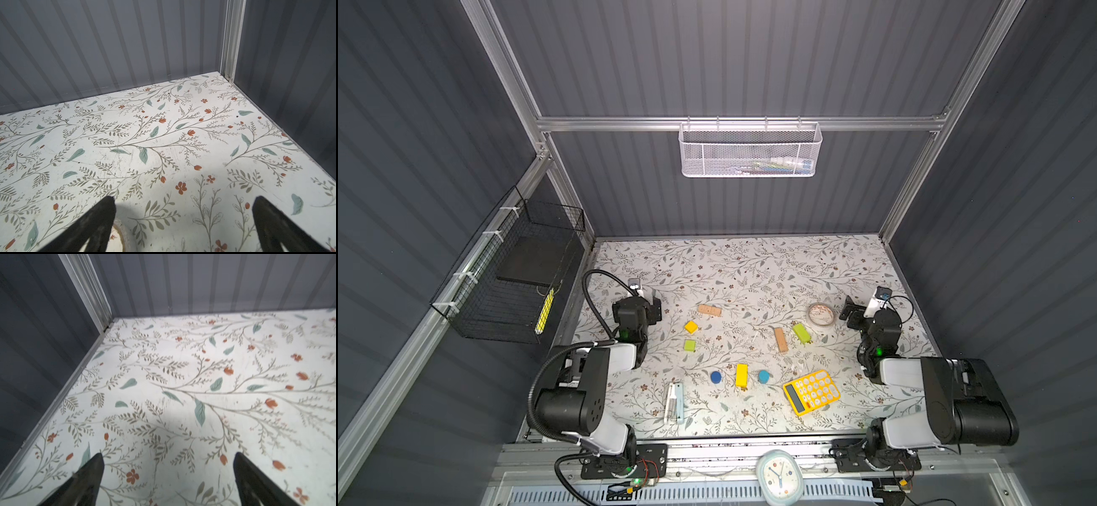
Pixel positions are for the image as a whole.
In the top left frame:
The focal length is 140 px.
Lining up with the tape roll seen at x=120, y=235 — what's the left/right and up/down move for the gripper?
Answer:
6.7 centimetres left and 8.2 centimetres down
